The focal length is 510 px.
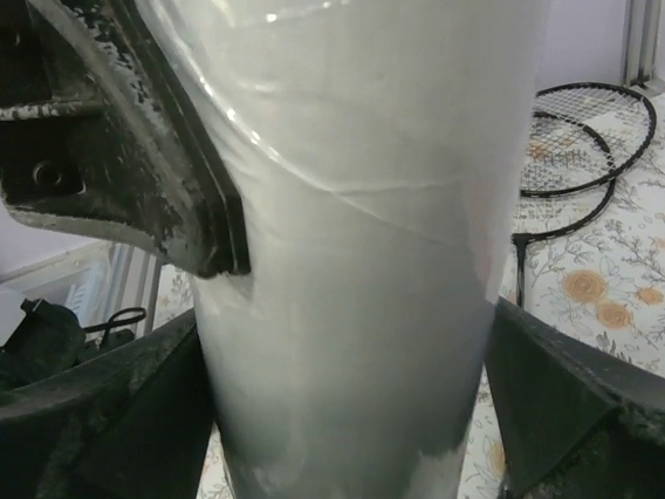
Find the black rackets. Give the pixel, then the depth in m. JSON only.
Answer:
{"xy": [570, 144], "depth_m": 0.608}

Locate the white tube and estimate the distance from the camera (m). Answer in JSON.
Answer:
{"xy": [348, 250], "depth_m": 0.075}

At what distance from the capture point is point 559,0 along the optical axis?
0.627 m

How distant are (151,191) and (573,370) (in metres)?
0.077

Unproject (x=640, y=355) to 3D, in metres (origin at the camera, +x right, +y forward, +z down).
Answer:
(0.257, 0.408, 0.088)

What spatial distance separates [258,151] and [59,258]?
0.815 metres

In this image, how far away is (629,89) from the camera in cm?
62.8

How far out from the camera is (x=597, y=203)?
1.752ft

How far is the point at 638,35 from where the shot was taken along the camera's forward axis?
65.5 centimetres

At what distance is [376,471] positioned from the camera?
0.099 meters

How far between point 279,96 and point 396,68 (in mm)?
16

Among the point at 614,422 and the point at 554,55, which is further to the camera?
the point at 554,55

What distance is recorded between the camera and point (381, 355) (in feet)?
0.280

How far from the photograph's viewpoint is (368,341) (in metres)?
0.084

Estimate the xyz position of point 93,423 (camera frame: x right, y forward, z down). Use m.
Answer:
(-0.035, 0.075, 0.025)

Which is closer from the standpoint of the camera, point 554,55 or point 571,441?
point 571,441

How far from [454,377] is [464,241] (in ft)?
0.101

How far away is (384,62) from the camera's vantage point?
2.49 inches

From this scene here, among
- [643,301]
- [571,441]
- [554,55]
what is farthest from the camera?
[554,55]
